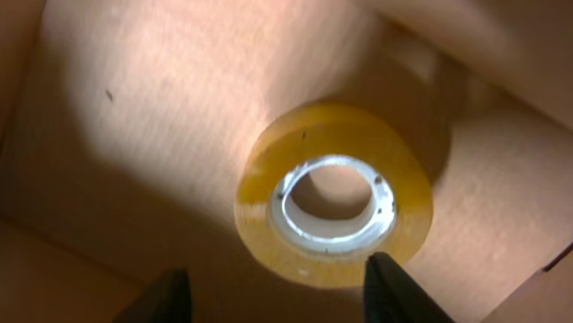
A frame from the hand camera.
is the spot at (33, 141) closer than 22 cm to the camera
[A] Yes [B] No
Answer:
[A] Yes
Can you tell how far the spot at (536, 62) is from the camera?
[A] 5.6 cm [B] 11.4 cm
Answer:
[B] 11.4 cm
i need the depth for the spot at (197, 5)
[A] 11.3 cm [B] 7.5 cm
Answer:
[A] 11.3 cm
What depth does the camera see the tape roll located at (334, 192) at?
[A] 7.5 cm [B] 13.3 cm [C] 2.3 cm [D] 4.2 cm
Answer:
[B] 13.3 cm
What depth does the camera see the spot at (355, 273) at?
[A] 5.8 cm [B] 12.6 cm [C] 2.7 cm [D] 1.2 cm
Answer:
[B] 12.6 cm
Camera-to-spot at (525, 105) range?
[A] 5.8 cm [B] 11.9 cm
Answer:
[B] 11.9 cm
